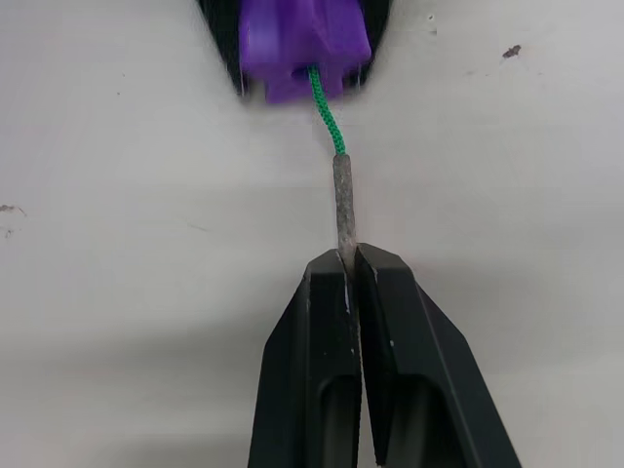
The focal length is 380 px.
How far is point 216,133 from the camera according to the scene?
0.353 feet

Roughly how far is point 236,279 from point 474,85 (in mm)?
92

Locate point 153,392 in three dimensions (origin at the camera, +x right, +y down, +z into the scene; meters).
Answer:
(-0.038, 0.038, 0.090)

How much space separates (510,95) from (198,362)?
0.118 meters

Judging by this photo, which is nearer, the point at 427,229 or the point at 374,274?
the point at 374,274

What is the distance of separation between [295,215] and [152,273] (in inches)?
1.57

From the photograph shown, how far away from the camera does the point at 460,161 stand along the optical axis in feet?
0.358

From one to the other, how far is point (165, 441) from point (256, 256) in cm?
4.8

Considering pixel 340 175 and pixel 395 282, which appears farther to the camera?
pixel 340 175

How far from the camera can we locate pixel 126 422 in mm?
89

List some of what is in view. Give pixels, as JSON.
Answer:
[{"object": "green lace", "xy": [328, 122]}]

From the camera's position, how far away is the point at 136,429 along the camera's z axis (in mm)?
88

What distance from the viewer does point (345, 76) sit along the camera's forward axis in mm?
109

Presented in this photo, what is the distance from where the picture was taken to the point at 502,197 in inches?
4.23

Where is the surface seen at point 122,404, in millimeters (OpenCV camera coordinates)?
(-45, 41, 90)

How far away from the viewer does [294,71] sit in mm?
102

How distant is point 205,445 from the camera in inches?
3.37
